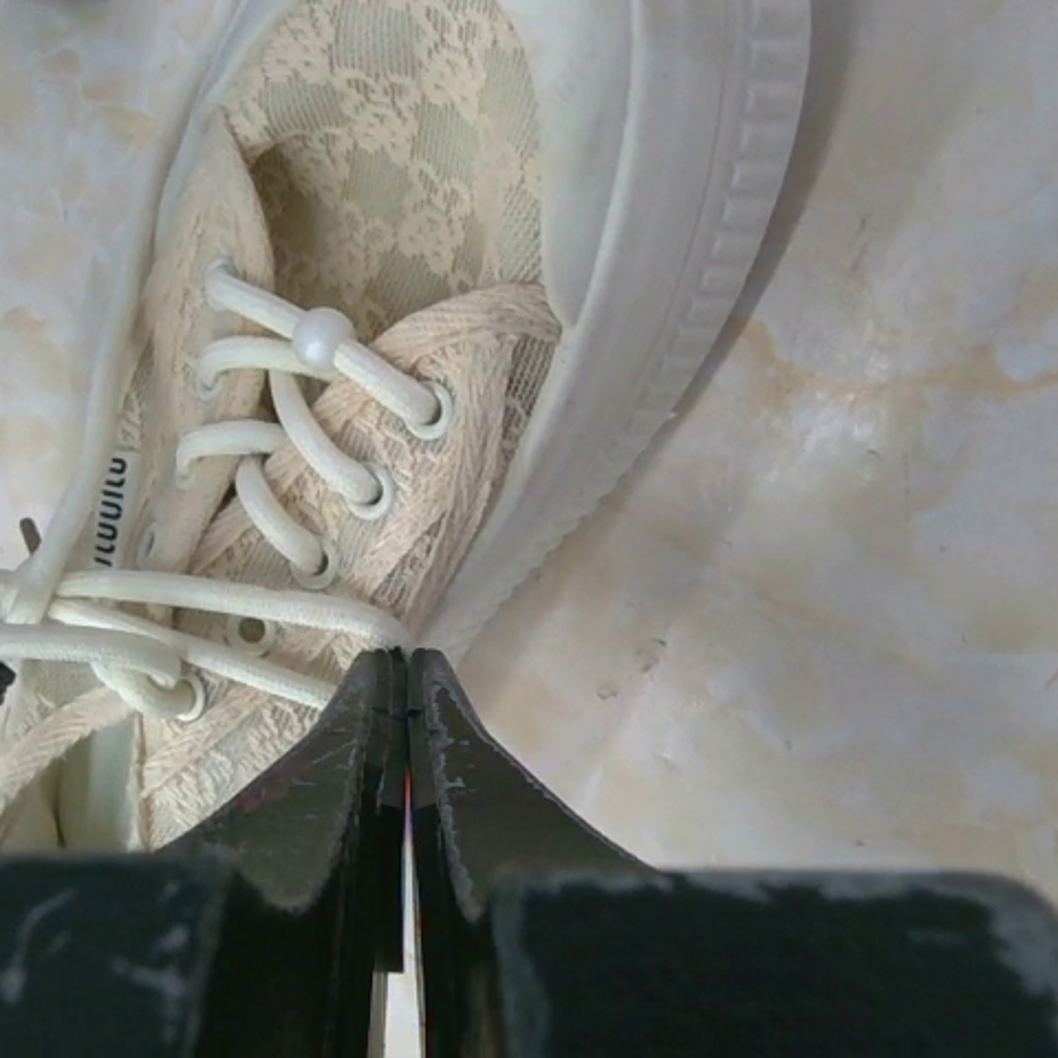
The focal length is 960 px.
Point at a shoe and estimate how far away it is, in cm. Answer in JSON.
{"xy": [472, 175], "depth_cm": 14.2}
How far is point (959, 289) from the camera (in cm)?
14.4
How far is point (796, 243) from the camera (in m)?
0.156
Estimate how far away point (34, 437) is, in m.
0.278
